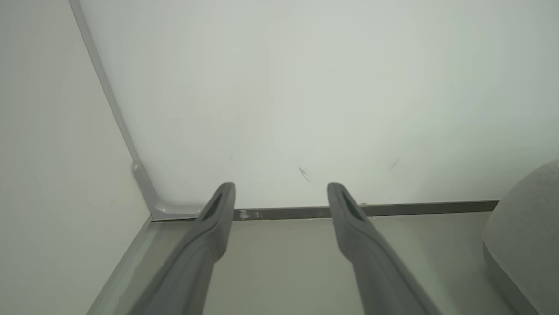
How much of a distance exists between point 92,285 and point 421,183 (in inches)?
35.89

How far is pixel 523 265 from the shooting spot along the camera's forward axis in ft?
1.285

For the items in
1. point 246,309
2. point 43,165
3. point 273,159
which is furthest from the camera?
point 273,159

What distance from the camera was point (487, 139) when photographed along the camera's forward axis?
2.075ft

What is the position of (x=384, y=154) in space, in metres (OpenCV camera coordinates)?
(0.309, -0.009, 0.672)

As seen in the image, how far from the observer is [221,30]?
1.812ft

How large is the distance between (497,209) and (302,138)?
48.9 centimetres

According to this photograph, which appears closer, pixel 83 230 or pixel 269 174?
pixel 83 230

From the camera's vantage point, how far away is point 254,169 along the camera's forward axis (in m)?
0.715

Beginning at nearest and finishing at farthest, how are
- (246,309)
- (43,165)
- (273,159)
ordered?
1. (43,165)
2. (246,309)
3. (273,159)

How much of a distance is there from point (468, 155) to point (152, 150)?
0.940 metres

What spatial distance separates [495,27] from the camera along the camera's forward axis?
0.507 metres

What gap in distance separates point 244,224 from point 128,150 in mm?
412

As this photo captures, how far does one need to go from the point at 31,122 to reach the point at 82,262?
0.293 m

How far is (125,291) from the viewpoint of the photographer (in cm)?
57.0

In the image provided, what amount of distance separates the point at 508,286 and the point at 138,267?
91.1 cm

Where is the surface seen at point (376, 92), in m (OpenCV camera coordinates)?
(0.247, -0.165, 0.595)

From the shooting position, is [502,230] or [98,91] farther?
[98,91]

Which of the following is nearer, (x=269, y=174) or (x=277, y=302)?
(x=277, y=302)

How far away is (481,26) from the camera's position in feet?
1.671

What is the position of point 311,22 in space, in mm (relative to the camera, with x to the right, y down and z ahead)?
(72, -303, 535)

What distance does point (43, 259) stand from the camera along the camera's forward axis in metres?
0.390

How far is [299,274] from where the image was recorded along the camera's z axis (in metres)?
0.598
